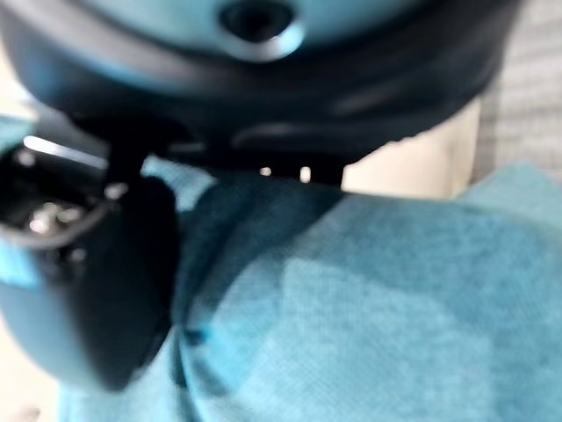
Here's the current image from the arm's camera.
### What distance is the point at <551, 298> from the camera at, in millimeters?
approx. 70 millimeters

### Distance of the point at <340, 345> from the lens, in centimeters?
approx. 7.7 centimeters

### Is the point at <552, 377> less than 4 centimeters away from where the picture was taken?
no

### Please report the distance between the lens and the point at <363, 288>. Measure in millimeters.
approx. 79 millimeters

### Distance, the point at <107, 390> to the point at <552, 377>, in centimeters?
approx. 12.5 centimeters

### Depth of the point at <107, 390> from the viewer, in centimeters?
approx. 7.9 centimeters

